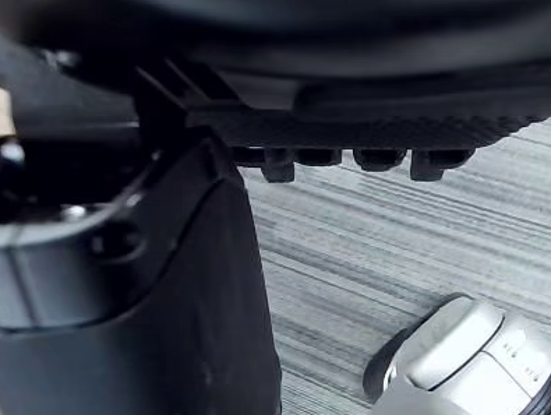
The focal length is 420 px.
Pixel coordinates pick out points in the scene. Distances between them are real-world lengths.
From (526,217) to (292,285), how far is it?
0.348 metres

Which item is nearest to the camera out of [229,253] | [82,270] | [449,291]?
[82,270]

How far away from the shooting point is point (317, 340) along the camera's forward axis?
1.964ft

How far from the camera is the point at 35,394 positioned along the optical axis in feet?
0.167

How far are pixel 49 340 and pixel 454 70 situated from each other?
0.058 meters

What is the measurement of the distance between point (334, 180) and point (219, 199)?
0.614 m

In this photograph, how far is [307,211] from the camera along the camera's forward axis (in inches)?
26.36

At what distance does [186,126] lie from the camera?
6.5 centimetres

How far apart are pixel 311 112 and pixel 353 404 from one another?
1.889ft

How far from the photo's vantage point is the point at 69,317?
48mm

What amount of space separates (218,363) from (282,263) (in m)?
0.597

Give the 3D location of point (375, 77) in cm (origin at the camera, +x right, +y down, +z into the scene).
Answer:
(1.3, -1.6, 5.5)

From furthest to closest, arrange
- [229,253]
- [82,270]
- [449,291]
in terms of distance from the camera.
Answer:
[449,291], [229,253], [82,270]

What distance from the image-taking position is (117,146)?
55mm

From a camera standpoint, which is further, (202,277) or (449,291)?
(449,291)

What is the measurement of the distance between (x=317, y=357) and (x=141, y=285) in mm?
584

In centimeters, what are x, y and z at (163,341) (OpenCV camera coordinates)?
(-1.4, 1.7, 5.3)

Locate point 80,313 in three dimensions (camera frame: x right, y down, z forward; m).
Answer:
(-0.022, 0.012, 0.048)

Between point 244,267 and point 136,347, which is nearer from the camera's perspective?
point 136,347

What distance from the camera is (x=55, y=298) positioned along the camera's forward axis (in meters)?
0.047

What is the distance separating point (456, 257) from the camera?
572 mm

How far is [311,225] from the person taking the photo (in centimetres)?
65.9

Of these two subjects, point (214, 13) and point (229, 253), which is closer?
point (214, 13)
